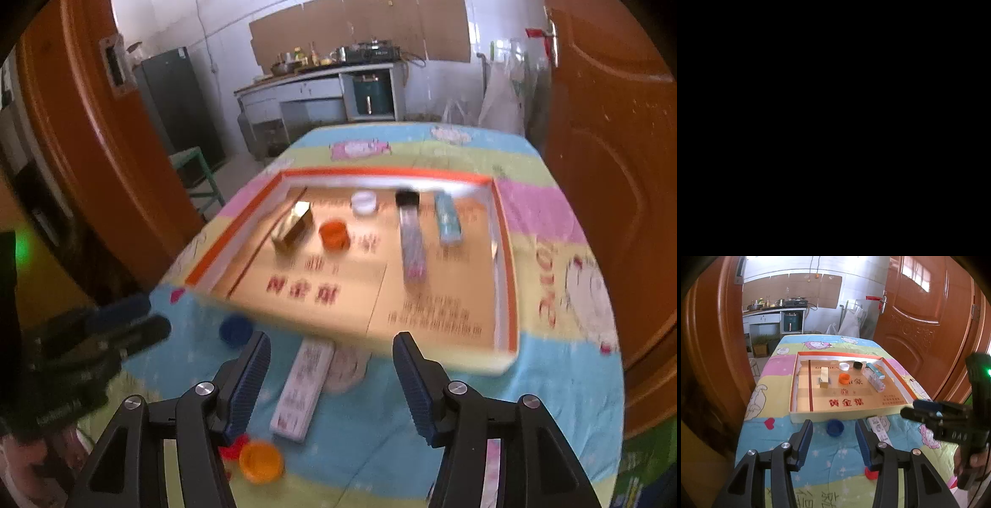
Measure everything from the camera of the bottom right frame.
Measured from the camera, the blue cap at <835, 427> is 20 cm away.
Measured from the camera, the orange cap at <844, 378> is 30 cm away.
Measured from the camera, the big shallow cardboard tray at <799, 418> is 19 cm away.
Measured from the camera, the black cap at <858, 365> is 36 cm away.
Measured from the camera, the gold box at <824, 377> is 27 cm away.
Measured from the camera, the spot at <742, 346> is 18 cm away.
